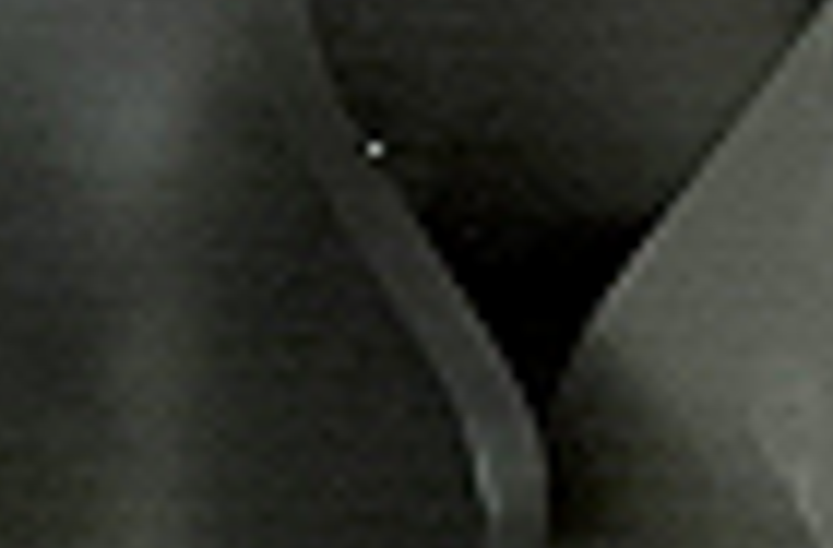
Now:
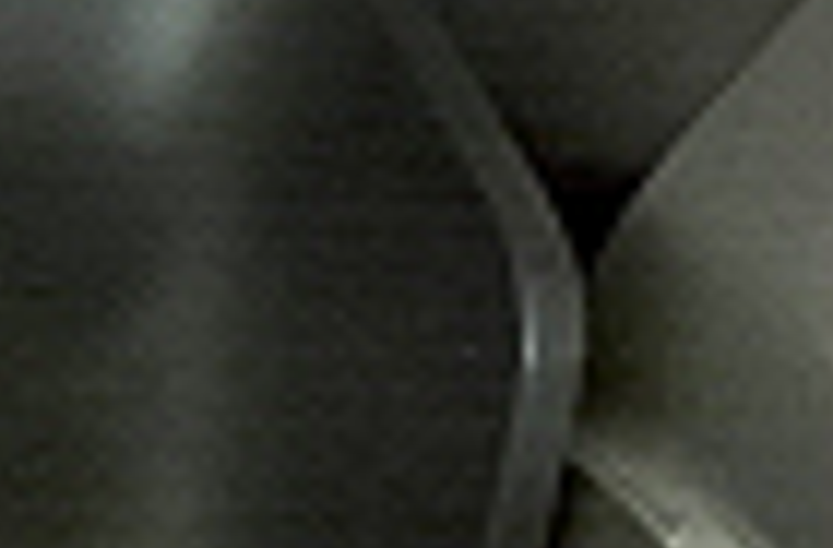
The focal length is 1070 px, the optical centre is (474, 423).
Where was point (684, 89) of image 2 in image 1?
[646, 132]
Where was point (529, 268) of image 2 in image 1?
[479, 418]
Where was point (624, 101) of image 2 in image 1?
[586, 154]
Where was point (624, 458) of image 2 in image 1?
out of view
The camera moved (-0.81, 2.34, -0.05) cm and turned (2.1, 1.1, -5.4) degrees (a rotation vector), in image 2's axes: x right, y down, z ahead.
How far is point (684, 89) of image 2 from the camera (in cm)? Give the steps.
Match in image 1: (646, 132)
Lens distortion: small
Corrected for the turn = (646, 132) rotated by (-2.1, -1.1, 5.4) degrees = (648, 191)
Shift in y = 191 − 89 = 102 px
Pixels from centre = 191 − 423 = -232 px
Depth = (focal length × move down − pixels from centre × move ahead) ÷ shift = (1070 × 2.34 − (-232) × (-0.05)) ÷ 102 = (2503.8 − 11.6) ÷ 102 = 2492.2 ÷ 102 = 24.4 cm
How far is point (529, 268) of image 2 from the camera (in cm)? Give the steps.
Match in image 1: (479, 418)
Lens distortion: small
Corrected for the turn = (479, 418) rotated by (-2.1, -1.1, 5.4) degrees = (457, 457)
Shift in y = 457 − 268 = 189 px
Pixels from centre = 457 − 423 = 34 px
Depth = (focal length × move down − pixels from centre × move ahead) ÷ shift = (1070 × 2.34 − 34 × (-0.05)) ÷ 189 = (2503.8 − (-1.7)) ÷ 189 = 2505.5 ÷ 189 = 13.3 cm
